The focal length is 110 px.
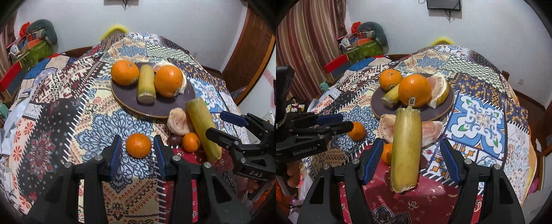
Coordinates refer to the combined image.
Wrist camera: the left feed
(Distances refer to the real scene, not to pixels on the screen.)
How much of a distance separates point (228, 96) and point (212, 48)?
1722 millimetres

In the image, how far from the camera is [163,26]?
3.382ft

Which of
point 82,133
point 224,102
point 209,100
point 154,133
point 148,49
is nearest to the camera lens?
point 82,133

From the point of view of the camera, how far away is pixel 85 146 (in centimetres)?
13.7

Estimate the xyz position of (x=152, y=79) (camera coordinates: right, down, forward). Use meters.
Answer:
(0.028, -0.065, 0.209)

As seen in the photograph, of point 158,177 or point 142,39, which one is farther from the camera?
point 142,39

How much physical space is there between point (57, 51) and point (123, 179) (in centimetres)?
176.0

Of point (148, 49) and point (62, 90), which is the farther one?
point (148, 49)

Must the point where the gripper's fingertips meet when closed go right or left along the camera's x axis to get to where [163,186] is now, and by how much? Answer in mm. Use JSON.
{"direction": "right", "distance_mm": 34}

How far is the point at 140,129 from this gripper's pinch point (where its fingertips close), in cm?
4.4

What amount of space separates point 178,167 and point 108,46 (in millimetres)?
570

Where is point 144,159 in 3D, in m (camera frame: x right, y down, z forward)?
(0.009, 0.071, 0.141)

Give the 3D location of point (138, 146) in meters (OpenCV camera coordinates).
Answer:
(0.000, 0.044, 0.128)

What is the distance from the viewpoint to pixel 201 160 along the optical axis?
14.1 cm

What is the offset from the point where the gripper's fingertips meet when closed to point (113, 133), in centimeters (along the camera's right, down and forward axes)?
(-3.9, 0.0, 3.2)

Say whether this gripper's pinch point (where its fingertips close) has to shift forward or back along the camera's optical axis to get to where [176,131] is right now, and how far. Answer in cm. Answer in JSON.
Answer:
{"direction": "forward", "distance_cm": 2.6}

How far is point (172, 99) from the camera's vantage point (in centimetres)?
21.9

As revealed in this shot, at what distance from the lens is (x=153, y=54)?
378mm

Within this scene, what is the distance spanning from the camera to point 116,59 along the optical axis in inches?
13.14

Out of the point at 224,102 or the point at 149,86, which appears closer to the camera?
the point at 149,86

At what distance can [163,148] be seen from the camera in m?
0.09

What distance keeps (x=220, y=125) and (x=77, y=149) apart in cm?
28.8

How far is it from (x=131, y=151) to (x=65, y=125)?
121mm

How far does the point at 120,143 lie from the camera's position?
0.11 m

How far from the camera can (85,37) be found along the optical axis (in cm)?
101.3

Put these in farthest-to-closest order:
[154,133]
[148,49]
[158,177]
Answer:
[148,49]
[154,133]
[158,177]

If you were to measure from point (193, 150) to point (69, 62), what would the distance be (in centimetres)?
91.5
